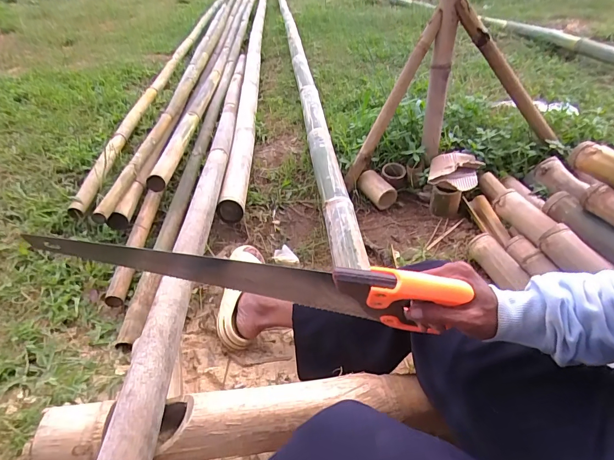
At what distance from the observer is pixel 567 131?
1168mm

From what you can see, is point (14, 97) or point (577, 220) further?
point (14, 97)

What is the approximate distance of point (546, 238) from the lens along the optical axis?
77.4 centimetres

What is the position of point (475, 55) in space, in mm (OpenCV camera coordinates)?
(863, -896, 1872)

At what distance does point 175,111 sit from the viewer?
148.6cm

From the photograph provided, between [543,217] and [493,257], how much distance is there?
5.63 inches

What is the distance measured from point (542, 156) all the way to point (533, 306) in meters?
0.927

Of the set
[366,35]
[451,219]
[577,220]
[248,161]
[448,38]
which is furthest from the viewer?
[366,35]

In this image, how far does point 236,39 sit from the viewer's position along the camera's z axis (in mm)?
2400

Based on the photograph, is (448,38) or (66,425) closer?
(66,425)

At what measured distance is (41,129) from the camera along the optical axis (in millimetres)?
1483

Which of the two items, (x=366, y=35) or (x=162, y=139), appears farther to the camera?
(x=366, y=35)

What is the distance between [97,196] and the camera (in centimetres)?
113.2

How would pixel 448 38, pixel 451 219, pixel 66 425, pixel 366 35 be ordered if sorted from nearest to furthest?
pixel 66 425 → pixel 448 38 → pixel 451 219 → pixel 366 35

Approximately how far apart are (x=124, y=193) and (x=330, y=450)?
40.33 inches

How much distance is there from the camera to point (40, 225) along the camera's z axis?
1.085 m

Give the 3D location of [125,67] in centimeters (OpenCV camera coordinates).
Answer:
(-99.4, -89.3, 200.5)

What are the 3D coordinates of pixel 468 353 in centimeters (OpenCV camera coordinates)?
(21.2, 16.3, 48.3)

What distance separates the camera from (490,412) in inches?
17.37

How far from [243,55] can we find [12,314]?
1.857 meters

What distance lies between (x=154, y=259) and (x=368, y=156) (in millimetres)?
854

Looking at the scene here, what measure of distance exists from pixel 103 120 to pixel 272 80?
79.1 cm

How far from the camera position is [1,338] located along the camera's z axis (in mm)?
814
